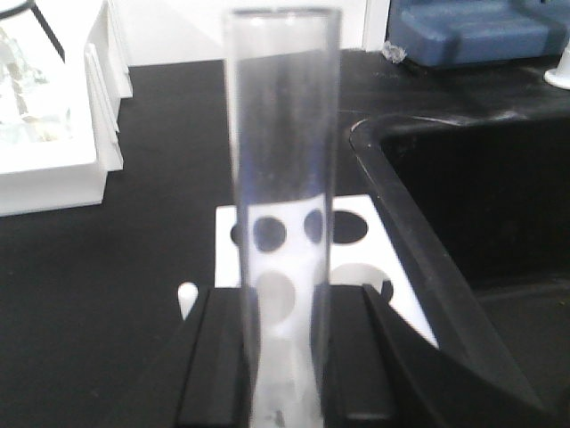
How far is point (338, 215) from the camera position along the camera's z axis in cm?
27.6

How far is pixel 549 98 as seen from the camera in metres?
0.466

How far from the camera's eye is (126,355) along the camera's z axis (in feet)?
0.800

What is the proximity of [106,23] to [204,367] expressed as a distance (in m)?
0.407

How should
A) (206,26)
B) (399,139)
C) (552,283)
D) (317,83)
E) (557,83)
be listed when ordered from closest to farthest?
(317,83) → (399,139) → (557,83) → (206,26) → (552,283)

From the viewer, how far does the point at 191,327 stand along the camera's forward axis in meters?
0.094

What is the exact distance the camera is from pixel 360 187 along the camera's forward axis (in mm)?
354

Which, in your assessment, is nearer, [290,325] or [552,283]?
[290,325]

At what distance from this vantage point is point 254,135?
0.257 ft

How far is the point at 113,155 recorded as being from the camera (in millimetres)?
361

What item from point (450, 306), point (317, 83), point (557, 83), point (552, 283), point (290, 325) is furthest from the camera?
point (552, 283)

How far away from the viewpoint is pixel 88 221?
1.078ft

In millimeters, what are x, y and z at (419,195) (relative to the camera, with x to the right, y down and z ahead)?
(143, -5, 475)

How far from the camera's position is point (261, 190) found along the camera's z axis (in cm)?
8.2

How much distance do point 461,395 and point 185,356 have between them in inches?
1.92

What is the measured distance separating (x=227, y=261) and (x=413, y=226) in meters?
0.149

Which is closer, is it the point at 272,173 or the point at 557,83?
the point at 272,173

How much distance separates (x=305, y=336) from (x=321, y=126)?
49mm

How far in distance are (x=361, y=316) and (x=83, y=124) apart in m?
0.258

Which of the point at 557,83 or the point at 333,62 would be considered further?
the point at 557,83

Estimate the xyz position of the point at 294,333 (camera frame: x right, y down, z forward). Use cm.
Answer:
(0.2, 3.0, 10.1)

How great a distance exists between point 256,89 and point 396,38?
1.692 feet

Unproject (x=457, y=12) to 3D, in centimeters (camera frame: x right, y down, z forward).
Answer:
(20.3, -22.3, 52.7)
